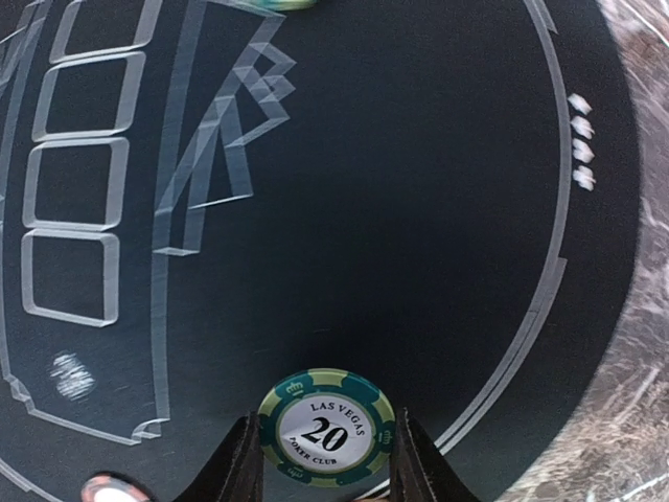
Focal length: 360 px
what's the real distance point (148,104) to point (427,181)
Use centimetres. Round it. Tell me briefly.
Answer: The distance from point (148,104) to point (427,181) is 10 centimeters.
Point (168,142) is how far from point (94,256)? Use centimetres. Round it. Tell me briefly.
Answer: The distance of point (94,256) from point (168,142) is about 5 centimeters.
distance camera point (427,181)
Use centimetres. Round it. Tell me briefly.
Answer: By my estimate, point (427,181) is 12 centimeters from the camera.
